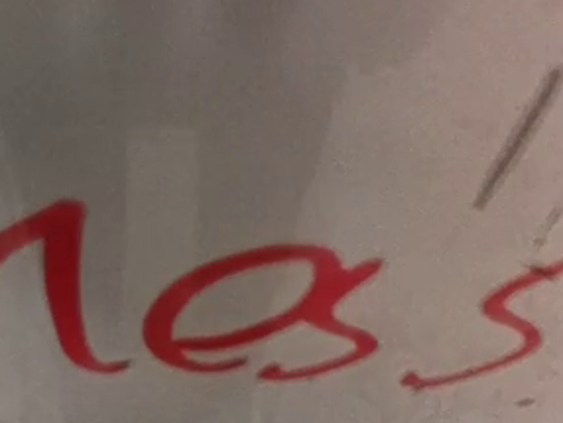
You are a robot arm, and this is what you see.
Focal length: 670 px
What's the depth to point (x=75, y=406)? A rough figure will do.
It's about 7 centimeters away.
Who is nearer to the camera, point (x=71, y=402) or point (x=451, y=69)?
Point (x=451, y=69) is closer to the camera.
Depth reading at point (x=262, y=370)? A rough figure will do.
It's 7 centimeters away.
